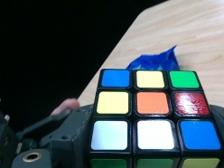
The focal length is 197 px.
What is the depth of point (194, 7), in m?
0.446
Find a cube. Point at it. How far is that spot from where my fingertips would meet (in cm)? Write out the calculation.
Where the fingertips would meet: at (149, 118), depth ≈ 11.2 cm
Cube: at (153, 110), depth ≈ 9.3 cm
Ahead = object depth − fingertip depth = 9.3 − 11.2 = -1.9 cm
Right of the fingertips ≈ 0.0 cm
Down from the fingertips ≈ -0.5 cm
Distance = √(ahead² + right² + down²) = √((-1.9)² + 0.0² + (-0.5)²) = 2.0 cm
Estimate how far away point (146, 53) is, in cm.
45.9
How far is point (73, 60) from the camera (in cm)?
106.4
